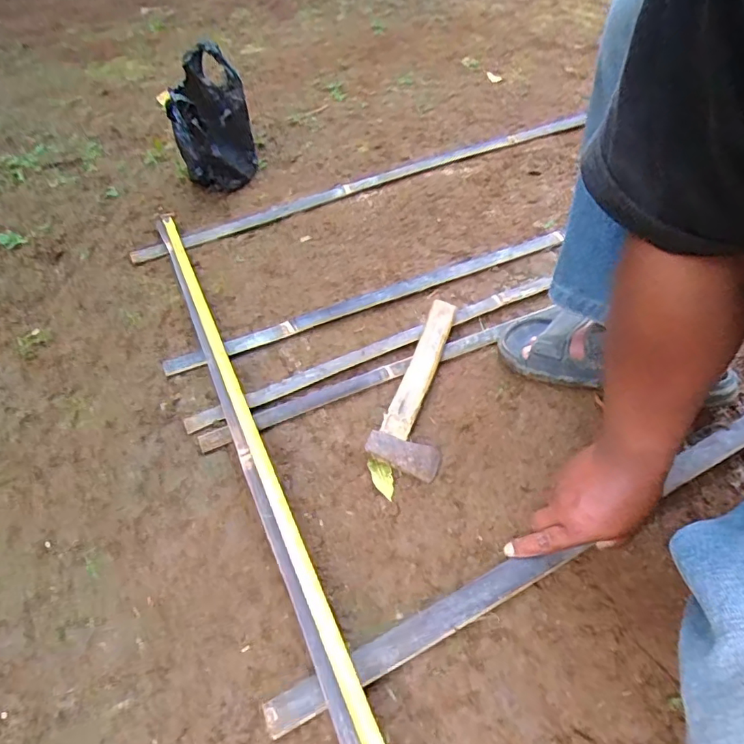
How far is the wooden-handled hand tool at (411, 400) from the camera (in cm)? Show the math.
Opposite edges: (455, 306), (381, 462)
Physical size across the line of sight: about 22.9 cm
Apparent size = sqrt((455 - 381)^2 + (462 - 306)^2) = 173 px
Focal length: about 510 px
Depth = focal length * physical size / apparent size = 510 * 22.9 / 173 = 67.5 cm
